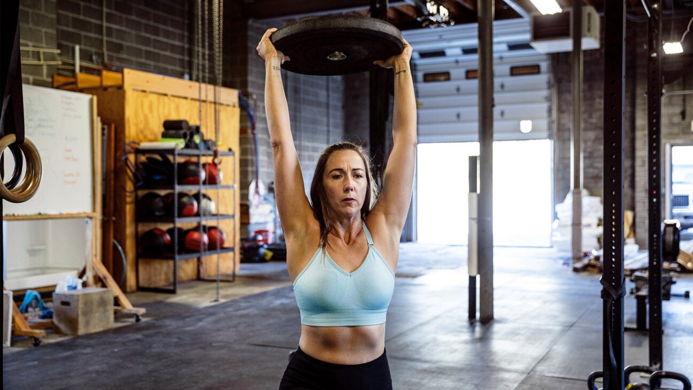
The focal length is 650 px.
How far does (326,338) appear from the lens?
1.74 metres

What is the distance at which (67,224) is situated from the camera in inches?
281

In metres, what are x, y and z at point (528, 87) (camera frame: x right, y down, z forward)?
(3.57, -2.11, 12.69)

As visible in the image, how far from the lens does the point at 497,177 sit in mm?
13617

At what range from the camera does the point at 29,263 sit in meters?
6.90

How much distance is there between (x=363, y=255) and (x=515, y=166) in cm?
1177

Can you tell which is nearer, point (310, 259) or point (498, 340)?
point (310, 259)

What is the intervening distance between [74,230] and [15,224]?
0.59 metres

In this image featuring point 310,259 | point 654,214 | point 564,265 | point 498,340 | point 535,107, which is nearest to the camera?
point 310,259

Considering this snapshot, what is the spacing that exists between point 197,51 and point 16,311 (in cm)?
623

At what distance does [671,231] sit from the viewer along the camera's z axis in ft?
20.4

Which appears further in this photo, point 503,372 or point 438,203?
point 438,203

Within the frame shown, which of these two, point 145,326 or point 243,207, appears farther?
point 243,207

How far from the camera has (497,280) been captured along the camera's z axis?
26.7 ft

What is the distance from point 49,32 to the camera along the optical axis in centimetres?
739

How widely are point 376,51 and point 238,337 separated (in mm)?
3524

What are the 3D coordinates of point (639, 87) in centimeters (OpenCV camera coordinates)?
(527, -193, 1162)

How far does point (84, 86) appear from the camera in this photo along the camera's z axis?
7.50 metres

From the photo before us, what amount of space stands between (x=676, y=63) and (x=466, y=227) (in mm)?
5883

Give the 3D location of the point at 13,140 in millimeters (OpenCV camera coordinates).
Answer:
(-713, -117, 1384)

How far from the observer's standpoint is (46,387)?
3.75 m

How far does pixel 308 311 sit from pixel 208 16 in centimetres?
940

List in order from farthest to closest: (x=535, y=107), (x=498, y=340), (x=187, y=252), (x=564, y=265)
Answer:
1. (x=535, y=107)
2. (x=564, y=265)
3. (x=187, y=252)
4. (x=498, y=340)
